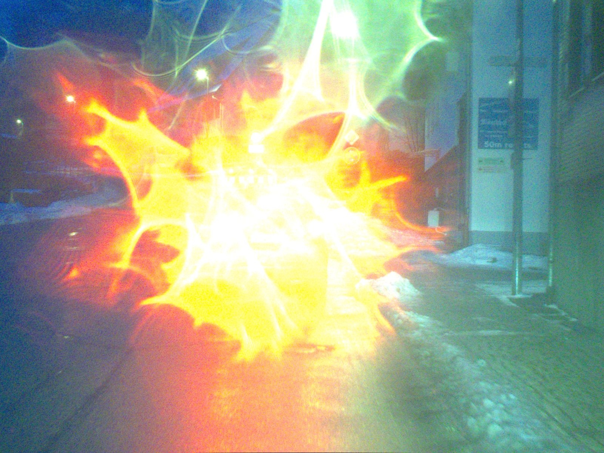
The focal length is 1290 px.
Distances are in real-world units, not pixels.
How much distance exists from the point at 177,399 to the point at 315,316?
743 centimetres

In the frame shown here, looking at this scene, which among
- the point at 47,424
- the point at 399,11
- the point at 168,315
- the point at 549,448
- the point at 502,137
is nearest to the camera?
the point at 549,448

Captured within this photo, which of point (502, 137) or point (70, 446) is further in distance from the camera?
point (502, 137)

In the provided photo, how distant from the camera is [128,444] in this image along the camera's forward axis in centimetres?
824

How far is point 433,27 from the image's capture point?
4808 cm

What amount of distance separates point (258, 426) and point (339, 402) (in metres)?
1.18

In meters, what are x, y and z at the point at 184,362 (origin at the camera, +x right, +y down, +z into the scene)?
(-1.11, 1.28, 12.24)

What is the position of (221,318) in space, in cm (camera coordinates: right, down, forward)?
(-98, 110, 1563)

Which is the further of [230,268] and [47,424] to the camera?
[230,268]

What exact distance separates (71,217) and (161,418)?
34.3 meters

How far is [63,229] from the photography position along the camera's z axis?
36985mm

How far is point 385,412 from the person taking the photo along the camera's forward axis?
951cm

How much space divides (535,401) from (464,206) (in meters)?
23.0

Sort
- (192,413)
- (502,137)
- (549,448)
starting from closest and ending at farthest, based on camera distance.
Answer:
(549,448) → (192,413) → (502,137)

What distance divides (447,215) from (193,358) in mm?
22143

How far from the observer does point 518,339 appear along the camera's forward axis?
12.7 m

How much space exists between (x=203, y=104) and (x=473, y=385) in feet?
148

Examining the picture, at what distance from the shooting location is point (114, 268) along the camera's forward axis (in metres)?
23.3

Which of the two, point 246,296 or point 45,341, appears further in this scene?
point 246,296

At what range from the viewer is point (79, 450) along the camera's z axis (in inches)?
315

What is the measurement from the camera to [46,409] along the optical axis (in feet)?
31.1

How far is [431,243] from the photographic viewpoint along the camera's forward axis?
3000 cm

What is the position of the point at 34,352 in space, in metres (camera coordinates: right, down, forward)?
(-2.60, 1.21, 12.58)
